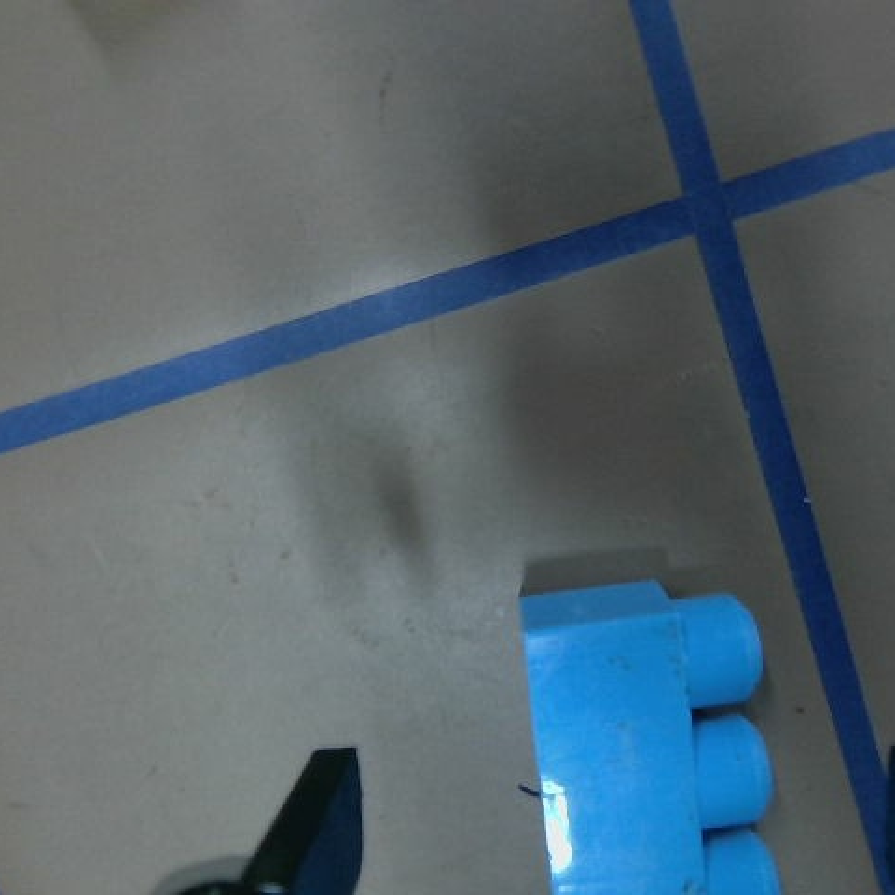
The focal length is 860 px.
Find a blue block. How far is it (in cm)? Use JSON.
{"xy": [655, 791], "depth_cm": 20.4}
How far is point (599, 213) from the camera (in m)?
0.217
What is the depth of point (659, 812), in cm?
20.4
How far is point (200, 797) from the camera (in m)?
0.229
